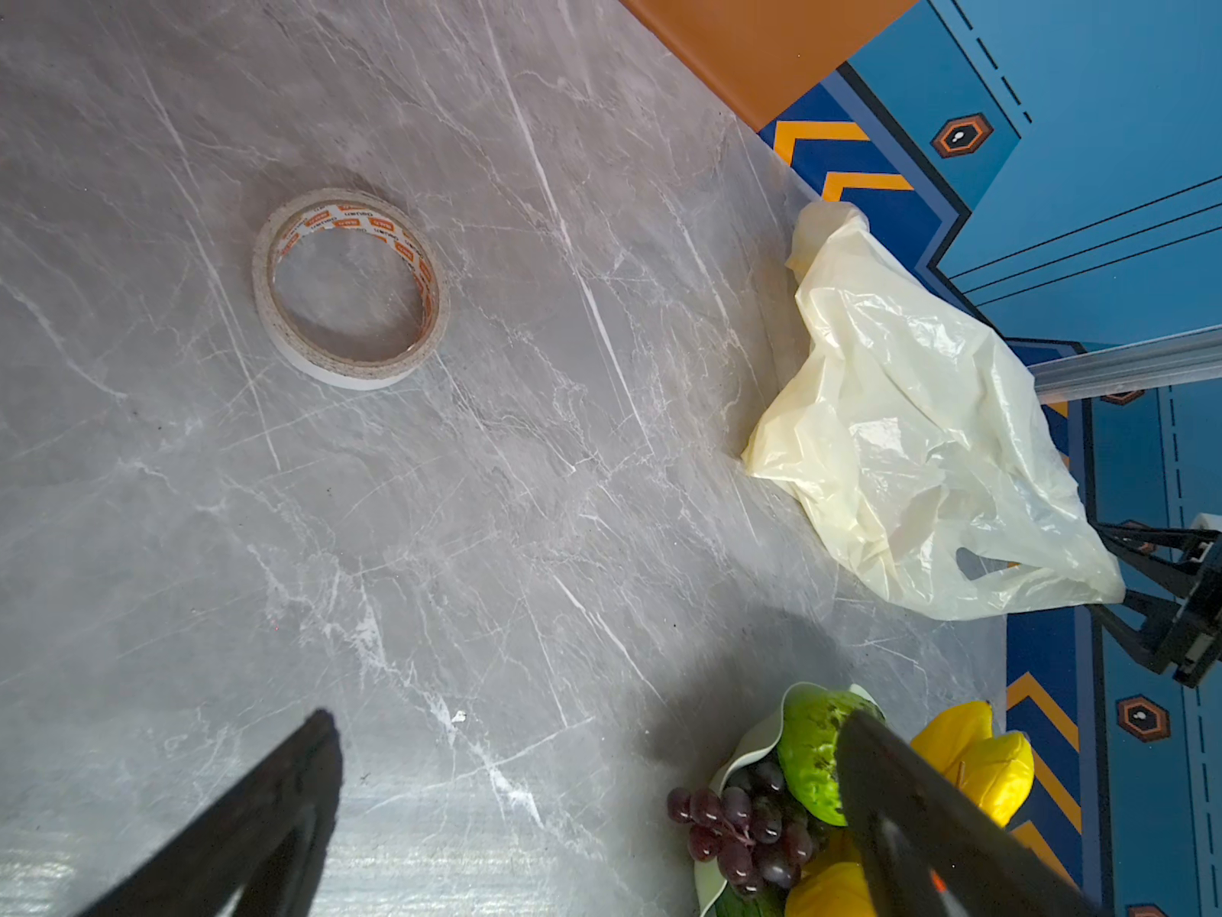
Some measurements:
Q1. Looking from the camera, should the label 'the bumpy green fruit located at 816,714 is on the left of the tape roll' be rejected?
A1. yes

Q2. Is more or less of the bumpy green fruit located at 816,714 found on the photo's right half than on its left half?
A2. more

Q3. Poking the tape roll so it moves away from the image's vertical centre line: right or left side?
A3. right

